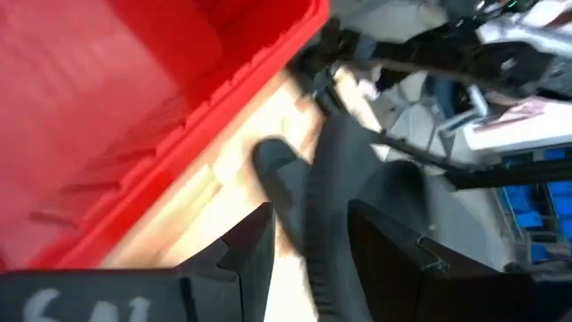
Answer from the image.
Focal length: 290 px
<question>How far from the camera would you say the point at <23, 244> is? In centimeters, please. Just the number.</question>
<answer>28.1</answer>
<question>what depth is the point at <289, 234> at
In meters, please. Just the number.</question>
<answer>0.522</answer>
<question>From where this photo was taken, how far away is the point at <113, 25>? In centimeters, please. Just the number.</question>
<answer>37.0</answer>
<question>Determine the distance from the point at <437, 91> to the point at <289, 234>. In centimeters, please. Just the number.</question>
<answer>220.5</answer>
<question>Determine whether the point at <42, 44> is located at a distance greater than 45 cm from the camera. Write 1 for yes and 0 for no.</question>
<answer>0</answer>
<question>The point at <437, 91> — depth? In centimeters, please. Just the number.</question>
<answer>225.7</answer>
